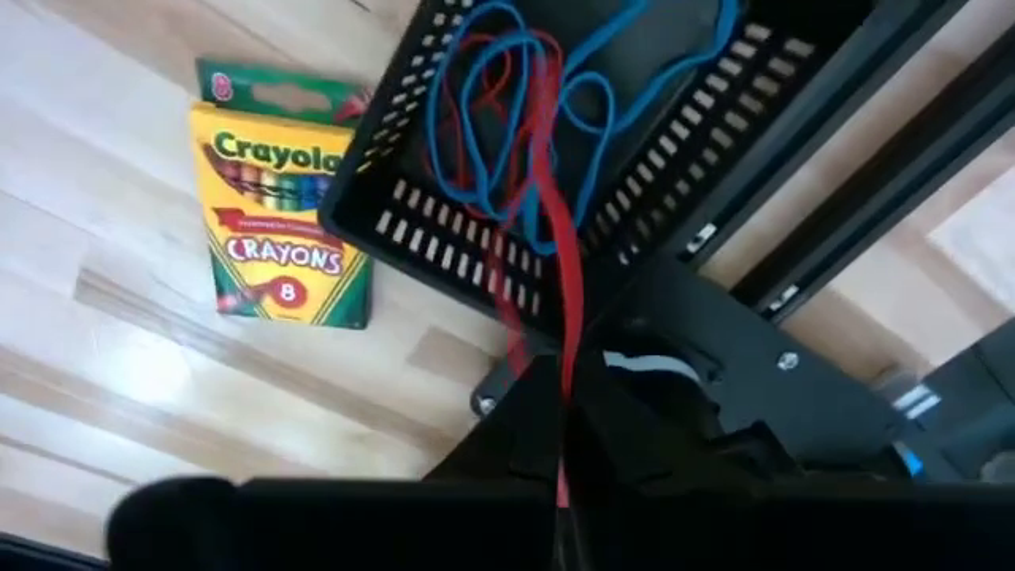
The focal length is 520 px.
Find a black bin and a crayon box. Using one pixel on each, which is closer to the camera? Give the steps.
Black bin: pixel (746, 116), depth ≈ 17.5 cm
Crayon box: pixel (270, 143), depth ≈ 20.6 cm
Compare the depths: 17.5 < 20.6
Answer: black bin
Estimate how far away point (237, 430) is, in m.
0.306
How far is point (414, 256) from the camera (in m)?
0.191
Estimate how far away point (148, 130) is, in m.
0.213
